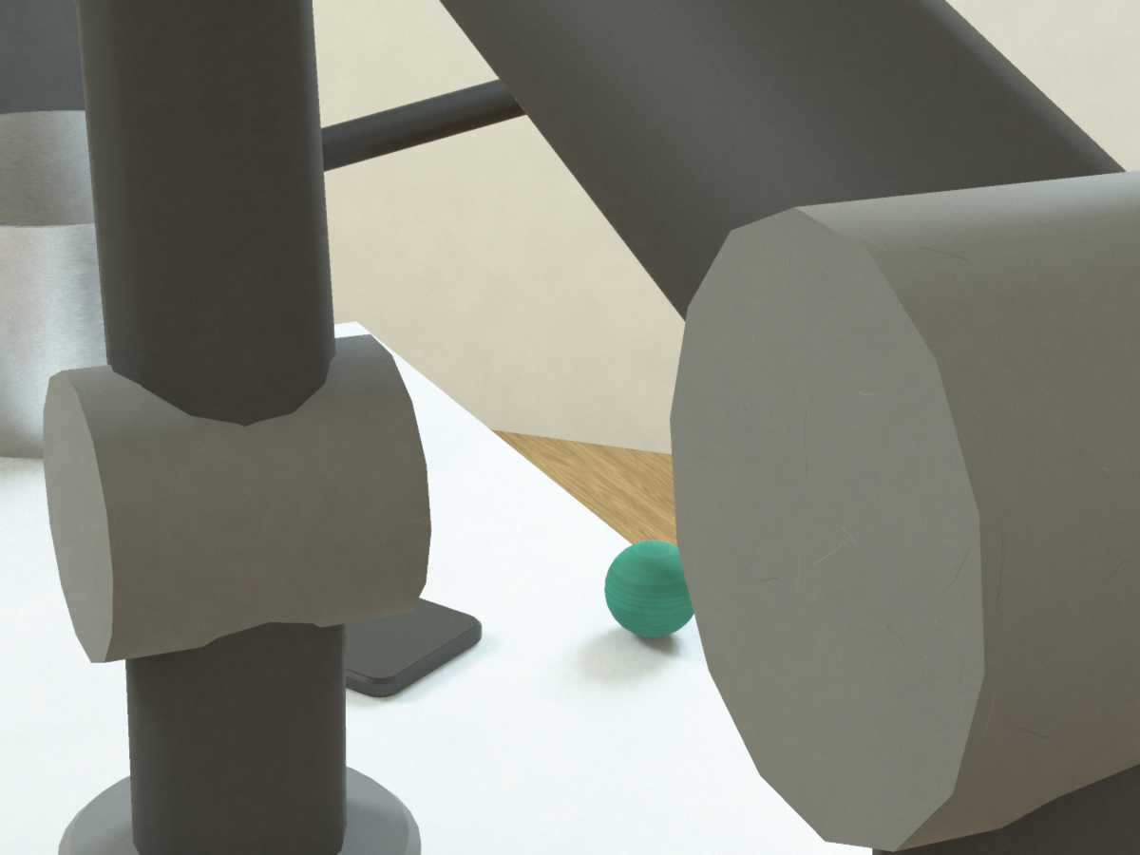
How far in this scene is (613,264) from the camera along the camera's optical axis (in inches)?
135.23

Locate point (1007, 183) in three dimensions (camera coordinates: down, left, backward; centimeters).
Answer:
(-3.5, -6.3, -36.5)

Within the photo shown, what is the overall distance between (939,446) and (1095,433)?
0.020m

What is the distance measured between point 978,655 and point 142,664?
498mm

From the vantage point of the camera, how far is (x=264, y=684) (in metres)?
0.765

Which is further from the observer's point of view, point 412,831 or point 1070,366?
point 412,831

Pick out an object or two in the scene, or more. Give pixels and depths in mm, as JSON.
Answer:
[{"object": "ball", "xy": [649, 589], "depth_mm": 1013}]

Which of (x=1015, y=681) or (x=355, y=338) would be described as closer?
(x=1015, y=681)

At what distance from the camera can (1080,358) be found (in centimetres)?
31.9

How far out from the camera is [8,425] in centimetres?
118.1

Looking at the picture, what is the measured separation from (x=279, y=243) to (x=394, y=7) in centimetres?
270.7

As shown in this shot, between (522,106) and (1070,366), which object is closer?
(1070,366)

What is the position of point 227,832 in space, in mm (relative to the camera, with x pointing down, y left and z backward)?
(126, 106, -782)

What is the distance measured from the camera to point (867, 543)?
33.4 centimetres

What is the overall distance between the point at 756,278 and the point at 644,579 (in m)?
0.665

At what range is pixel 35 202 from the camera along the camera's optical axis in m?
1.335

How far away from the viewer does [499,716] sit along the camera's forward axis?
971mm

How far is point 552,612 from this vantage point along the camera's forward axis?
1055 mm
